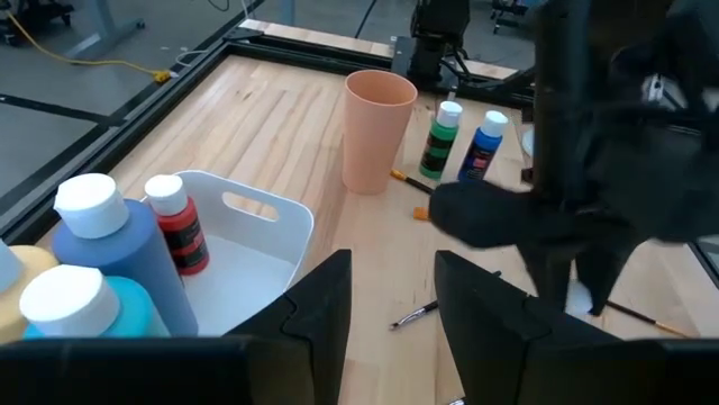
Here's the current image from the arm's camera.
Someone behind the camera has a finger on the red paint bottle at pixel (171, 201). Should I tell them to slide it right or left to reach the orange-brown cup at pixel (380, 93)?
Right
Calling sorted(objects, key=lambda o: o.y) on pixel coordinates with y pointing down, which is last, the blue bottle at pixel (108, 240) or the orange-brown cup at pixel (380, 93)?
The blue bottle
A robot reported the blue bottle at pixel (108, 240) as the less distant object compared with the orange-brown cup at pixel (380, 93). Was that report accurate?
Yes
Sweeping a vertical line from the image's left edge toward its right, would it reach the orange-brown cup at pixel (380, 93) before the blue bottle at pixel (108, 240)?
No
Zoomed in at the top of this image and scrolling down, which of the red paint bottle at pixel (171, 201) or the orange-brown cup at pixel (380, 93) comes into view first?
The orange-brown cup
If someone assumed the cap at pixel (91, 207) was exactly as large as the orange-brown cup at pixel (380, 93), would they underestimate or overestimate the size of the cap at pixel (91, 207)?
Overestimate
